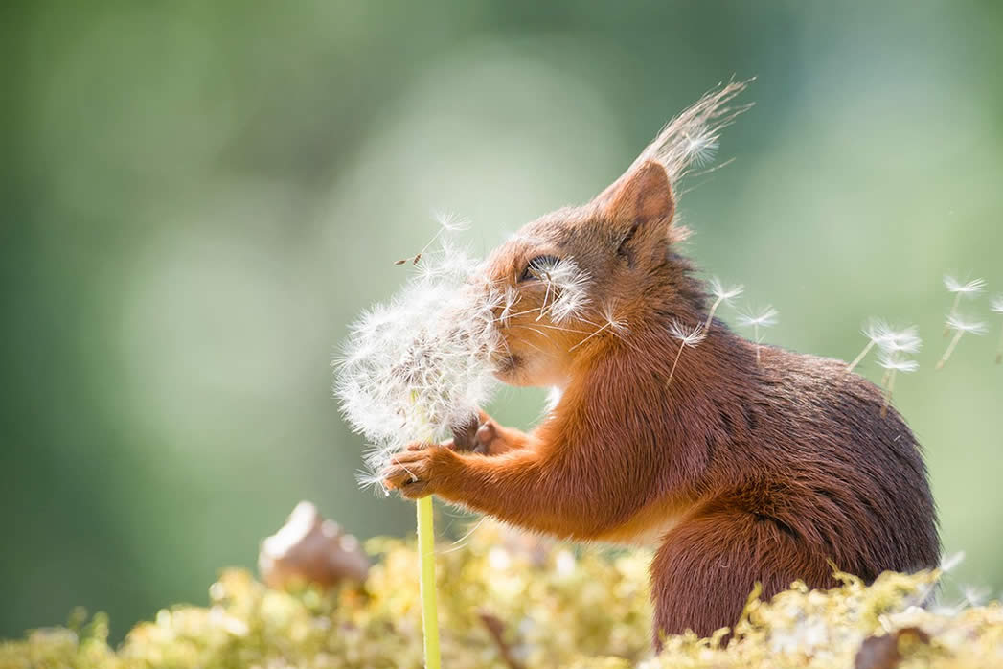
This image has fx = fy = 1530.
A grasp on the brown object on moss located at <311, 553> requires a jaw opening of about 1.4 inches.
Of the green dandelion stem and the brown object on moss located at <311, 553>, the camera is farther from the brown object on moss.
